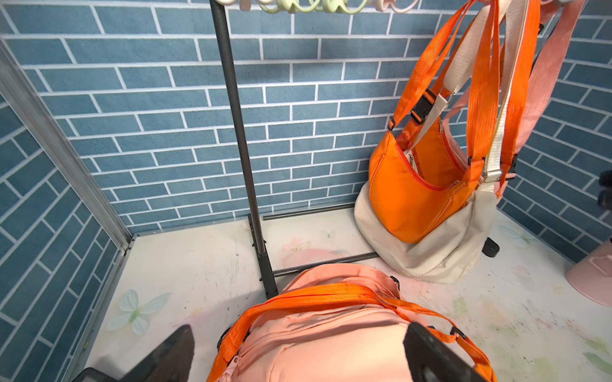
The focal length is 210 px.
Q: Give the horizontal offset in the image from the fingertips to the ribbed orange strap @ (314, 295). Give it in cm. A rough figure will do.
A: right 3 cm
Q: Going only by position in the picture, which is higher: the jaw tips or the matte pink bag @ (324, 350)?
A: the jaw tips
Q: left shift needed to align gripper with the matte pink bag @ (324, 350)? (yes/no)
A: no
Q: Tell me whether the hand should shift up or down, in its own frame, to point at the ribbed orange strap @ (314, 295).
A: down
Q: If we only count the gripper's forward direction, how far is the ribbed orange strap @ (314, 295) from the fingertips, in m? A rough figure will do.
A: approximately 0.19 m
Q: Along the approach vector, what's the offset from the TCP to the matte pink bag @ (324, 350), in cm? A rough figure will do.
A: approximately 10 cm
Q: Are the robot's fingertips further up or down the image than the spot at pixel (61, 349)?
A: up
